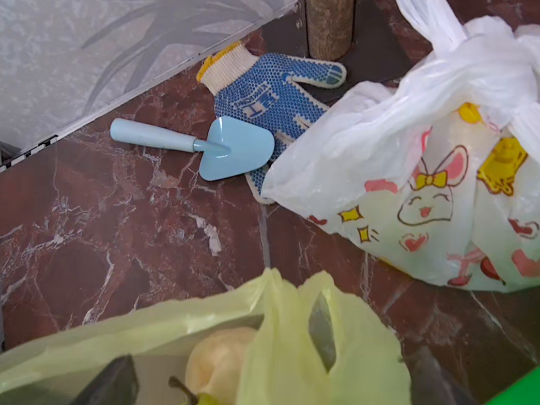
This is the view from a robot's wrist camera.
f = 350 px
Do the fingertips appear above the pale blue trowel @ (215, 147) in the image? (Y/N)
N.
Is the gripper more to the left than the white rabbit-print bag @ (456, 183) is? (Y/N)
Y
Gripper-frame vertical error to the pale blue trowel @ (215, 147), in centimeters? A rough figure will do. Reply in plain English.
The up/down move of the end effector in its own frame that lines it up with the pale blue trowel @ (215, 147) is 6 centimeters down.
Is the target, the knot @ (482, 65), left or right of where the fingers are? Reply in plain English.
Relative to my fingers, the knot @ (482, 65) is on my right.
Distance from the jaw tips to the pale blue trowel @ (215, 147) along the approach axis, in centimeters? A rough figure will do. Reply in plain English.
The axial distance from the jaws to the pale blue trowel @ (215, 147) is 30 centimeters.
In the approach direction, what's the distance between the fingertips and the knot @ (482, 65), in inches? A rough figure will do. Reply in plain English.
To be level with the knot @ (482, 65), the gripper must still advance 5 inches.
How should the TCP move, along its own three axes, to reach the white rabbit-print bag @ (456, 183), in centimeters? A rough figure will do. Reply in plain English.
The hand-frame displacement from the fingertips to the white rabbit-print bag @ (456, 183) is 13 centimeters right, 3 centimeters down and 16 centimeters forward.
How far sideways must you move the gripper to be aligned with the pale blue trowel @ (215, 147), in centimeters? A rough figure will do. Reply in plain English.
The side-to-side move that centers the gripper on the pale blue trowel @ (215, 147) is 6 centimeters left.
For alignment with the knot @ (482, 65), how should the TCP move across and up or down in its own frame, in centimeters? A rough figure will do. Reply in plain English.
The alignment correction needed for the knot @ (482, 65) in the gripper frame is 12 centimeters right and 5 centimeters up.
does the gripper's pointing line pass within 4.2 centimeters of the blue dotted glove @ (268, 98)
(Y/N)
Y
